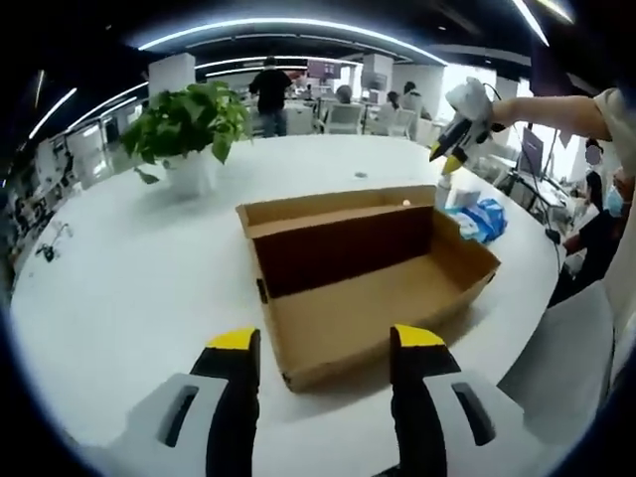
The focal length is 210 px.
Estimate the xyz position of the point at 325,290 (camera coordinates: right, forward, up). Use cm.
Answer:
(0.0, 28.1, -7.3)

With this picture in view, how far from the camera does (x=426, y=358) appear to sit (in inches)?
2.88

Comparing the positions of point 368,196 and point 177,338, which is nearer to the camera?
point 177,338

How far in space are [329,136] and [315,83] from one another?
2.810 metres

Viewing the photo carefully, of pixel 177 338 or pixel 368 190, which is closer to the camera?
pixel 177 338

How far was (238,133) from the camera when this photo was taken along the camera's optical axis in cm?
48.9

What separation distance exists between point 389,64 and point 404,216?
22.008 ft

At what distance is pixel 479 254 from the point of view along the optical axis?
0.801ft

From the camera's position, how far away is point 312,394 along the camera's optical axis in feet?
0.568

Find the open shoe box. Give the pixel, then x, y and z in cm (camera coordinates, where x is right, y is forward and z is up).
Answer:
(369, 273), at (6.5, 30.9, -5.5)

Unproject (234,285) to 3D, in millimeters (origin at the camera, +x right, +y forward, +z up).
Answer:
(-131, 275, -70)

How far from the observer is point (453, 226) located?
0.285 metres

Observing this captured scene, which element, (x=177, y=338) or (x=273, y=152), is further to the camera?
(x=273, y=152)

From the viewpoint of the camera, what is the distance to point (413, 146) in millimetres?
1053

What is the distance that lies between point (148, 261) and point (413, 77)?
6.836 metres

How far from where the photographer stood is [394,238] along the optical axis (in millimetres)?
317

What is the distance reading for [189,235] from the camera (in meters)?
0.351

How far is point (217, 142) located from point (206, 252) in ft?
0.740
